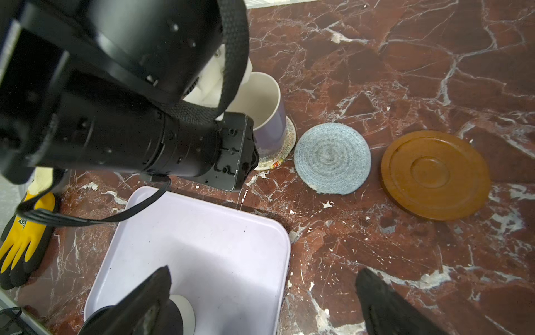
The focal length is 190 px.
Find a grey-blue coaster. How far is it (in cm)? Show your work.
Position in the image: (331, 156)
Opposite edges: (294, 158), (370, 158)
Size in pixels = 370 - 294 = 76 px
True size: about 10.6 cm
Depth = focal length * true size / size in pixels = 190 * 10.6 / 76 = 26.5 cm
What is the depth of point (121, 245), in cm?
33.6
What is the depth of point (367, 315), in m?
0.085
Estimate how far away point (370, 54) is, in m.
0.322
